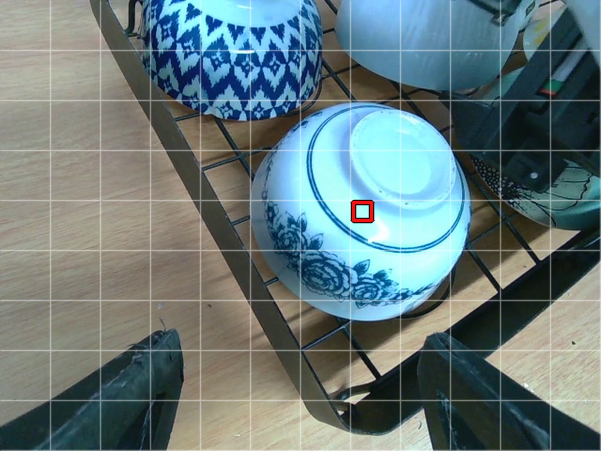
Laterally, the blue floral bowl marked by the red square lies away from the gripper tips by 24 mm to the right.
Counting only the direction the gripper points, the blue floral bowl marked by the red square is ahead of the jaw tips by 65 mm.
